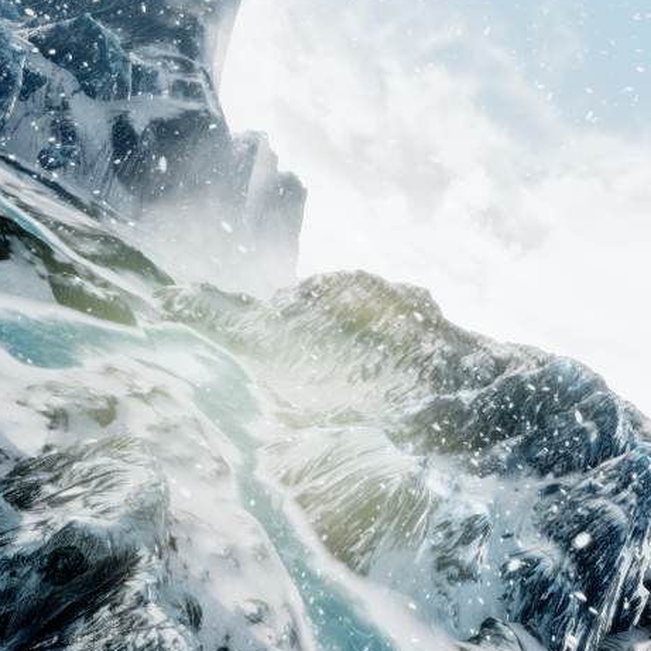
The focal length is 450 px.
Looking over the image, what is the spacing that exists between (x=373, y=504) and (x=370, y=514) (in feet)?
0.46

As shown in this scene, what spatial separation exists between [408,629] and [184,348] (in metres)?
8.27

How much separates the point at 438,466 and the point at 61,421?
7.42 meters

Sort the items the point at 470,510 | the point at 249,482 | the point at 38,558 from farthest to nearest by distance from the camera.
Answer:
the point at 470,510 > the point at 249,482 > the point at 38,558

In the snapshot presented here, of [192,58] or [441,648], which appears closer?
[441,648]

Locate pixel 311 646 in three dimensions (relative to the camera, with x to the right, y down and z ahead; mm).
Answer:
(-134, 3169, 4508)

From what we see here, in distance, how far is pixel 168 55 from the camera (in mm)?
40138

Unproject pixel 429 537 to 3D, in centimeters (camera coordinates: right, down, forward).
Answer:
(167, 337, 719)

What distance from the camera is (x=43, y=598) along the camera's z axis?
2274 mm

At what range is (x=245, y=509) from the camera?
20.2 feet

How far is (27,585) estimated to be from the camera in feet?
7.37

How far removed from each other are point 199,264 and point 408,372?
18.0 meters

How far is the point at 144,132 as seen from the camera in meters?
32.1

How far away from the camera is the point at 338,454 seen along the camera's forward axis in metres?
7.65

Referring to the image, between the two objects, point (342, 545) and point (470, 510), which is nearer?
point (342, 545)

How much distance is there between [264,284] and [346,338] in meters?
31.6

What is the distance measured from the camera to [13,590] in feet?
7.25

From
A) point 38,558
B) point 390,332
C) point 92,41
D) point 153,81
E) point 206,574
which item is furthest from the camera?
point 153,81

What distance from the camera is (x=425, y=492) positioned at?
6954mm

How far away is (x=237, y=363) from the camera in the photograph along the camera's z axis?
511 inches

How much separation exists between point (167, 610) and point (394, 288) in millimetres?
15203

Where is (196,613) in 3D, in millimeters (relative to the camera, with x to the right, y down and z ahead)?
(-769, 1731, 2753)
